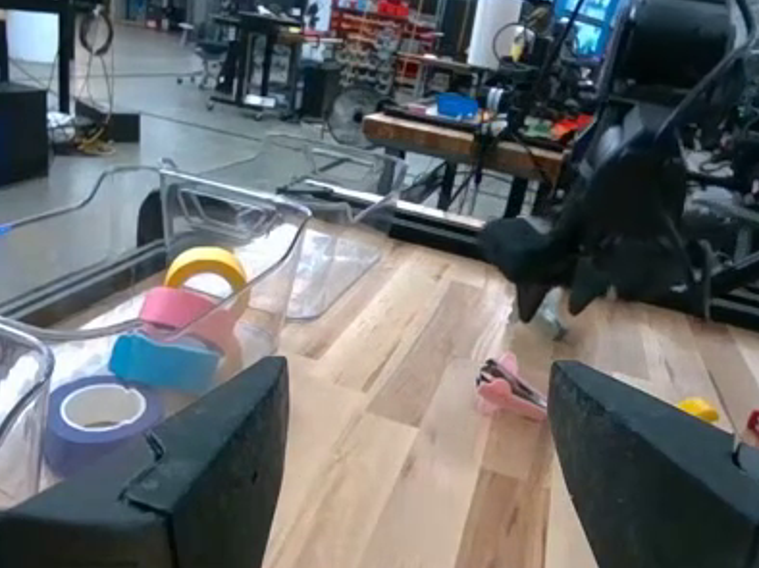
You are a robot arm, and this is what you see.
1. gripper to the purple tape roll @ (103, 409) move?? left right up down fwd back
I need it in cm.
15.3 to the left, 11.9 down, 19.6 forward
2. how much to nudge the hand left or right for the blue tape roll @ (166, 364)
I need it in cm.
12.8 to the left
3. Is the blue tape roll @ (166, 364) still farther away than 50 cm along the line the tool tip is pointing?
no
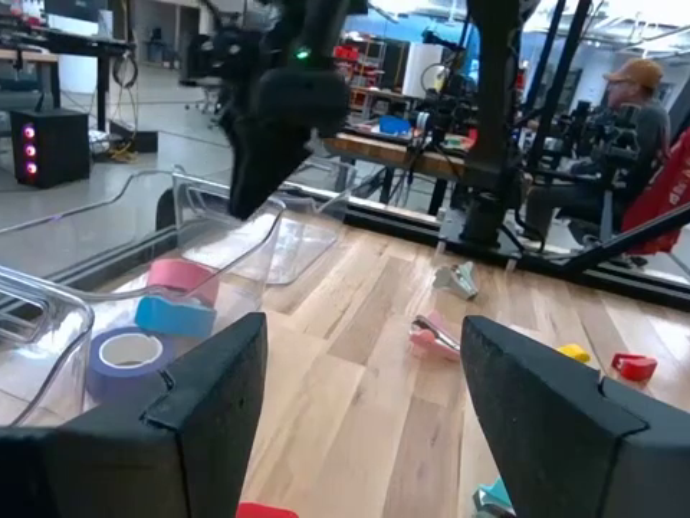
4. gripper to the purple tape roll move?? left right up down fwd back
I need it in cm.
15.1 to the left, 12.0 down, 19.5 forward
5. how much to nudge the hand left or right for the pink stapler remover
I need it in cm.
9.4 to the right
6. Is the pink stapler remover still farther away than 19 cm along the line the tool tip is pointing?
yes
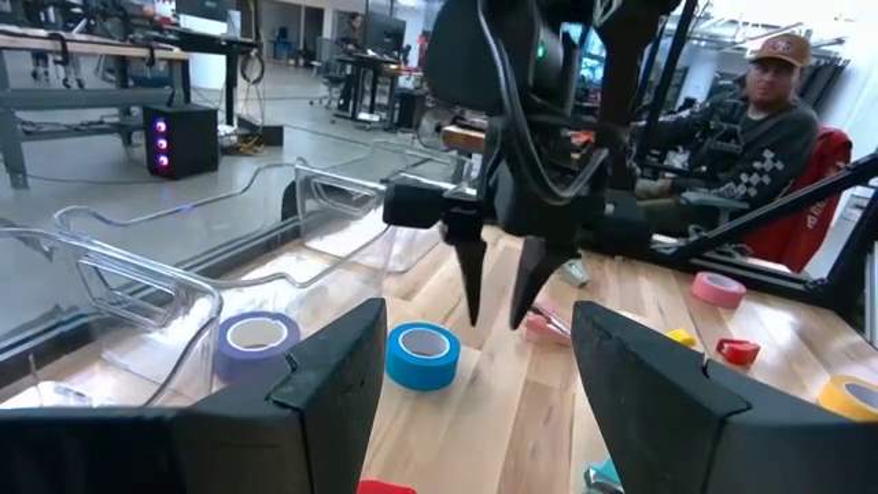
7. gripper to the blue tape roll @ (421, 343) move?? left right up down fwd back
I need it in cm.
2.8 to the left, 14.5 down, 22.8 forward
8. how much to nudge the hand left or right for the purple tape roll @ (261, 335)
I need it in cm.
14.9 to the left
9. Is the purple tape roll @ (261, 335) still farther away than 30 cm along the line the tool tip is pointing?
no
